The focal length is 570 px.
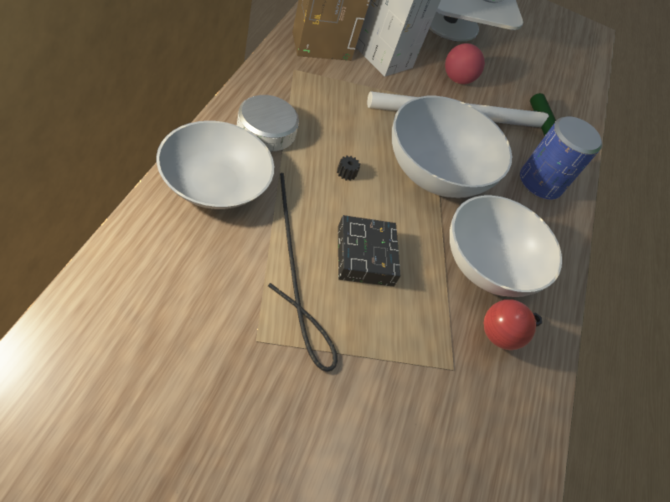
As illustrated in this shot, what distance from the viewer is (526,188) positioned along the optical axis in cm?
88.4

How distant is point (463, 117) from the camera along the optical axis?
0.871 m

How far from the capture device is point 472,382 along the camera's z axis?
26.36 inches

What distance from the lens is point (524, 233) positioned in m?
0.792

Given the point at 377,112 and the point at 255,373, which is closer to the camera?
the point at 255,373

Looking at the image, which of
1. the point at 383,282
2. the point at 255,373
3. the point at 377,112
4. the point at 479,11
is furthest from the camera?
the point at 479,11

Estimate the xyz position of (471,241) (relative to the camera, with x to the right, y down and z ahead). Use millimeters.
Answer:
(188, -13, 789)

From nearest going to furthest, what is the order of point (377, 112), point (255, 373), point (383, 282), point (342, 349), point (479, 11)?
1. point (255, 373)
2. point (342, 349)
3. point (383, 282)
4. point (377, 112)
5. point (479, 11)

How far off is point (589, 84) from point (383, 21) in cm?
45.7

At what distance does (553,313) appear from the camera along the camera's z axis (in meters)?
0.758

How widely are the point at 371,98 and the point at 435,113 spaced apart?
103mm

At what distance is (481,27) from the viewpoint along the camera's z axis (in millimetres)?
1131

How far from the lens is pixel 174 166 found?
2.396 feet

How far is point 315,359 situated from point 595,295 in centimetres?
145.5

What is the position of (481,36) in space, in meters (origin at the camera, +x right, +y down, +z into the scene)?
(0.287, -0.419, 1.112)

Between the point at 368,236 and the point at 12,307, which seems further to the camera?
the point at 12,307

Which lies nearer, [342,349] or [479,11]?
[342,349]

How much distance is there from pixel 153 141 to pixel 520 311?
0.988 meters

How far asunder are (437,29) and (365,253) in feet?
1.900

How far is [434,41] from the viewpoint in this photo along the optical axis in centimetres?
106.2

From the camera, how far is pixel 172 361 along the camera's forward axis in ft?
1.965

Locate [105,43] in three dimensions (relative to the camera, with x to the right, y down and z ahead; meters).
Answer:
(-0.394, -0.355, 0.976)

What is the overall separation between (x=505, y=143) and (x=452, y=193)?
132 mm
